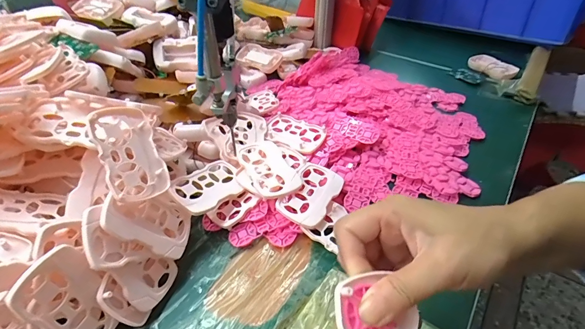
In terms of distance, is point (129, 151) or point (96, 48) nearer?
point (129, 151)

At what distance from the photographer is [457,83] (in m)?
0.653

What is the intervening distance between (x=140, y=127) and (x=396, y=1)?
788 mm

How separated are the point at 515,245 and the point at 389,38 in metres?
0.714

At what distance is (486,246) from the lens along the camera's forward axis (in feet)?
0.611

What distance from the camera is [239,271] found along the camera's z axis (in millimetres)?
341

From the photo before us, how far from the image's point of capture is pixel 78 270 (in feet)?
0.862

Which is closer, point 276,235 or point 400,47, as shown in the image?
point 276,235

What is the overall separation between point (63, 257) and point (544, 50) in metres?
0.885

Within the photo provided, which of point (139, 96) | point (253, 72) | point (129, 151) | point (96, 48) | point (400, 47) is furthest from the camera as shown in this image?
point (400, 47)

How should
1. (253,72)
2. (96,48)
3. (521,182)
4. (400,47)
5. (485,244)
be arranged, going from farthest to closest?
(521,182), (400,47), (253,72), (96,48), (485,244)

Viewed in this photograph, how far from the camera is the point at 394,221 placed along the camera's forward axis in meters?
0.211

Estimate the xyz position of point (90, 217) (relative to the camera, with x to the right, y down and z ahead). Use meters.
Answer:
(-0.165, 0.043, 0.270)

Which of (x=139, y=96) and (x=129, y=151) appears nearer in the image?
(x=129, y=151)

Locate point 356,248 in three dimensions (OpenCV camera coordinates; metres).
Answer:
(0.041, 0.054, 0.211)

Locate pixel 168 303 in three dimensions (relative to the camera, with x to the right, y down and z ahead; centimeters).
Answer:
(-11.9, 13.4, 31.7)

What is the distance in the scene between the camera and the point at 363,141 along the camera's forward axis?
457 millimetres

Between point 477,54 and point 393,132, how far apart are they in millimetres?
373

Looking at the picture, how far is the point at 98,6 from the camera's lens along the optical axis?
0.575 meters

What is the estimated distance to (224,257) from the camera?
35.2 centimetres

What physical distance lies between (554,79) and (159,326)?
1.328 m

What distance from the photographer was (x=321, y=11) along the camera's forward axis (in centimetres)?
66.8

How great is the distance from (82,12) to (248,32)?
29.3 centimetres
